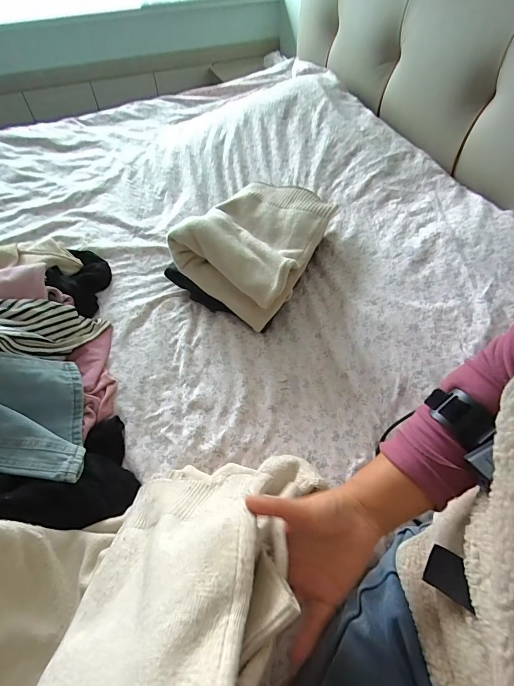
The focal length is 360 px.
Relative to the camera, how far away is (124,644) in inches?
9.89

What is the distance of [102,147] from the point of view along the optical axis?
1.116 meters

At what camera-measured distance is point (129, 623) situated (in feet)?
0.869

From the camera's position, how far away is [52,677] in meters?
0.275

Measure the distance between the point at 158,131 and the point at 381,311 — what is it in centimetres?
101.9

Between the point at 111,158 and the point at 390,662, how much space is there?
1.245 m

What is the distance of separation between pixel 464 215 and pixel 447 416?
1.714 feet

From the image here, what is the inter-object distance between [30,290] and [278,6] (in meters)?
1.877

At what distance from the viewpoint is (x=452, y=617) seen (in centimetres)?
28.8

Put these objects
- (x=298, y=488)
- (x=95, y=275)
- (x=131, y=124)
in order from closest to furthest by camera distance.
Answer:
(x=298, y=488) < (x=95, y=275) < (x=131, y=124)

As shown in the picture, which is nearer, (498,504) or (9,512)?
(498,504)

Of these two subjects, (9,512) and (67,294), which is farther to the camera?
(67,294)

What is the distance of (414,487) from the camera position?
0.321 m

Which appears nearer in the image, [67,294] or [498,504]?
[498,504]

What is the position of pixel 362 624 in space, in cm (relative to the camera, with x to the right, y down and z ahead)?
(10.0, 26.8, 34.1)

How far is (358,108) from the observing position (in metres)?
0.983

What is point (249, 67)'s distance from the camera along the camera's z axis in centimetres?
177.9

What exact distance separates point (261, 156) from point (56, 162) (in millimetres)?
630

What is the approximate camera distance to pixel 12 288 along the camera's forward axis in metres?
0.606

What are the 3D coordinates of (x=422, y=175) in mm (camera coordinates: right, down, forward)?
(369, -372, 795)

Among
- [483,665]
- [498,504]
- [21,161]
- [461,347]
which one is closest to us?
[498,504]

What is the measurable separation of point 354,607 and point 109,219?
0.893 m

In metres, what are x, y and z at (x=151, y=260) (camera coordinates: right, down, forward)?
(-0.230, -0.180, 0.783)
